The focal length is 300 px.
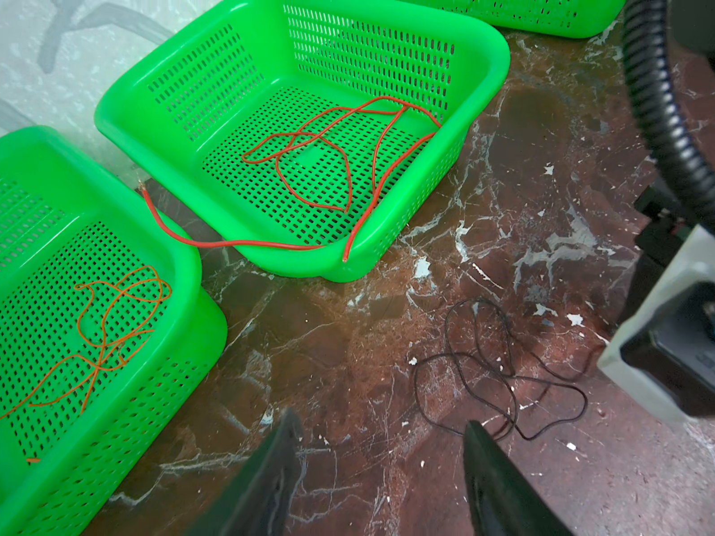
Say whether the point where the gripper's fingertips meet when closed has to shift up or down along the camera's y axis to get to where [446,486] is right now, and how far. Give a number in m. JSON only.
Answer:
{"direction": "down", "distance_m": 0.085}

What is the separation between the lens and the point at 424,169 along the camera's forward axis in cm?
19.3

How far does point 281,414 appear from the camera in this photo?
0.803ft

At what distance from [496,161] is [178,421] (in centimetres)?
37.0

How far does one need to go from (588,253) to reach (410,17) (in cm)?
25.7

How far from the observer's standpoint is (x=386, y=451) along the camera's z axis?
214 mm

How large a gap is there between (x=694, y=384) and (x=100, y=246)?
506 mm

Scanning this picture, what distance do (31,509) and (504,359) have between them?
0.286 metres

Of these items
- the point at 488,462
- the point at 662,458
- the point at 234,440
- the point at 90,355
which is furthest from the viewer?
the point at 90,355

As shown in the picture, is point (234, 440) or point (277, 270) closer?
point (277, 270)

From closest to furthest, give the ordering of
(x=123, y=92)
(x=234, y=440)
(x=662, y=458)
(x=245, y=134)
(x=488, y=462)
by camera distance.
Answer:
(x=488, y=462) < (x=662, y=458) < (x=234, y=440) < (x=123, y=92) < (x=245, y=134)

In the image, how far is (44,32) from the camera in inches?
13.26

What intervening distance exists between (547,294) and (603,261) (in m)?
0.054

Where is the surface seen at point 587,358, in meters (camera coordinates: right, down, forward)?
(0.166, 0.061, 0.206)

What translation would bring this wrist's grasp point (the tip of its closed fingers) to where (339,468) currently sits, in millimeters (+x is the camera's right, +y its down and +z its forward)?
(-18, 84, 123)

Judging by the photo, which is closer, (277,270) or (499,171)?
(277,270)

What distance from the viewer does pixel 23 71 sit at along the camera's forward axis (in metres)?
0.342

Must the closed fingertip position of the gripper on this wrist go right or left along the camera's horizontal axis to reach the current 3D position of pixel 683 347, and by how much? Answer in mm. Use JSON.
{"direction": "right", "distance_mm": 103}

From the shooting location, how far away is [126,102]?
348 mm

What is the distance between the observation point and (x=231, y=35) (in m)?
0.396

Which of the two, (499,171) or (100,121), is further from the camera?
(100,121)

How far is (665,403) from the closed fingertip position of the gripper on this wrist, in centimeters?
10.3

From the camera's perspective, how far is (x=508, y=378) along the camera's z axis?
0.700ft

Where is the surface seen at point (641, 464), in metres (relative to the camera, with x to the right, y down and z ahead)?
(0.176, 0.114, 0.174)

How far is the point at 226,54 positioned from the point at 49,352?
373mm

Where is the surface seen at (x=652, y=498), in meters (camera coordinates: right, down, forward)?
(0.175, 0.128, 0.166)

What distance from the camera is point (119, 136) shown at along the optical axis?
29.3 cm
